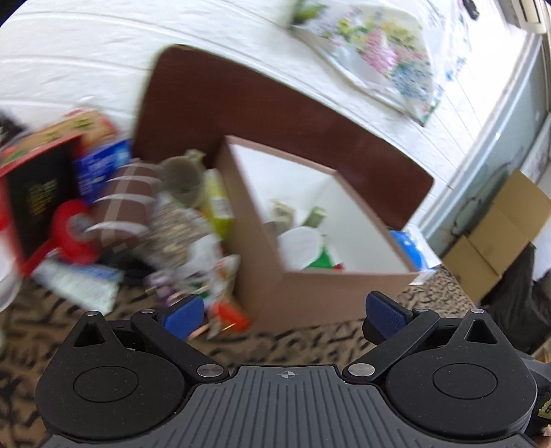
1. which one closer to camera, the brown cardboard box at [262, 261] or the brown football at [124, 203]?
brown football
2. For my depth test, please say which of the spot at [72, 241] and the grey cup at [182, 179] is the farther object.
grey cup at [182, 179]
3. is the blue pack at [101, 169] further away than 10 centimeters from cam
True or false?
true
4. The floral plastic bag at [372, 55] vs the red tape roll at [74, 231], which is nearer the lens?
red tape roll
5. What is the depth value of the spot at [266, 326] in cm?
28.3
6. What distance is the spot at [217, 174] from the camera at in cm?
40.4
